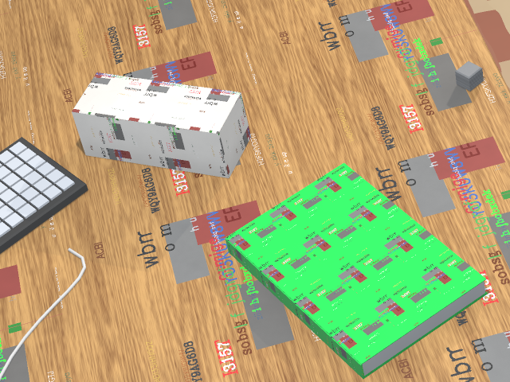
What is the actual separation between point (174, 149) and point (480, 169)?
0.353 meters

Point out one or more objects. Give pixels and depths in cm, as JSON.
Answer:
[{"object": "block", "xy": [469, 76], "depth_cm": 196.8}]

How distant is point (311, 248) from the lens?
1812 millimetres

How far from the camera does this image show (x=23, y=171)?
198.7 cm

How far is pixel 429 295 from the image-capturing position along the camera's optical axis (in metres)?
1.738

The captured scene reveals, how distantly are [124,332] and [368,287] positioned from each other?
268 millimetres

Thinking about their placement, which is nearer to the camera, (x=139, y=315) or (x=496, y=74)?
(x=139, y=315)

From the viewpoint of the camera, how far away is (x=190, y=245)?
187.9 centimetres

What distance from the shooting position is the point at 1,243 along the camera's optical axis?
1.912 m

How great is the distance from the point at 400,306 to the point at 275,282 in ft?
0.461

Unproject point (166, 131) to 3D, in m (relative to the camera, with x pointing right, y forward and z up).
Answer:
(-0.101, 1.926, 0.068)

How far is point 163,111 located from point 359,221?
0.274 m

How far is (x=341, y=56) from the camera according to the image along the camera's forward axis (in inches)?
81.32

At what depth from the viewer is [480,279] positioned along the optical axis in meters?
1.742

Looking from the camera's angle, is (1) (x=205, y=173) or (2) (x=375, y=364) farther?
(1) (x=205, y=173)

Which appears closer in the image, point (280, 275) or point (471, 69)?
point (280, 275)

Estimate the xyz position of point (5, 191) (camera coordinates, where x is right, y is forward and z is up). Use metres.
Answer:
(-0.292, 1.967, 0.000)

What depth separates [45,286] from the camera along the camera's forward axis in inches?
73.69
